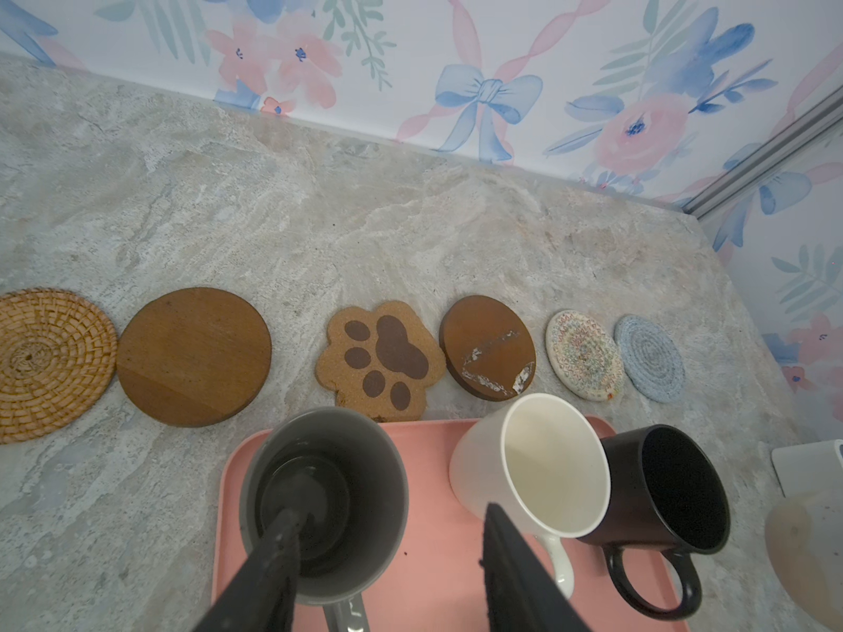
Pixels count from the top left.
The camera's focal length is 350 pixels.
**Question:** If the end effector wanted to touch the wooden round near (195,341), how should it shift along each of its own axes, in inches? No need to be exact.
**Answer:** left by 6, down by 2, forward by 7

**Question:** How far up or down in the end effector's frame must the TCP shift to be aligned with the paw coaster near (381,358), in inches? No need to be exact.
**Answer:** down by 3

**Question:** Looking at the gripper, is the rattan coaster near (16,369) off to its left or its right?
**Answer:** left

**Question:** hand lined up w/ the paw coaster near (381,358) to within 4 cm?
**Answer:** nope

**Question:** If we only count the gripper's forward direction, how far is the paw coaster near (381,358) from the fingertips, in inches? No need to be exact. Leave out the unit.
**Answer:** 8

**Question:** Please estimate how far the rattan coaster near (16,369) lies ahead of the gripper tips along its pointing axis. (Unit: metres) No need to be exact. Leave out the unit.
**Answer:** 0.14

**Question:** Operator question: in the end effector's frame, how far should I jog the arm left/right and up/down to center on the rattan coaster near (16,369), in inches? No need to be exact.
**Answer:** left by 10, down by 2

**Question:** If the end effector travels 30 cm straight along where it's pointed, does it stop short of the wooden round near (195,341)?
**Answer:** nope

